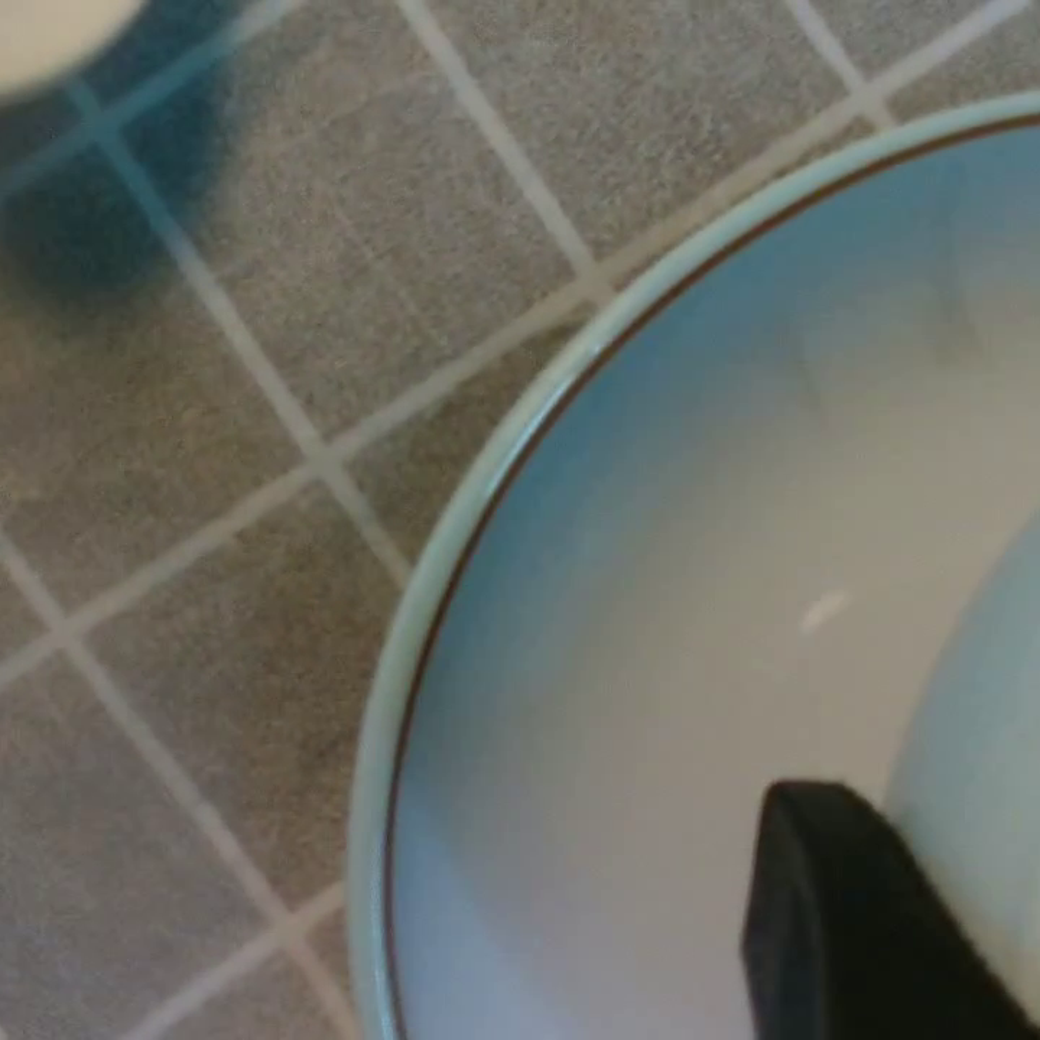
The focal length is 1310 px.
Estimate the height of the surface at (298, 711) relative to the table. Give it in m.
0.000 meters
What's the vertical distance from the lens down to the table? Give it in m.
0.160 meters
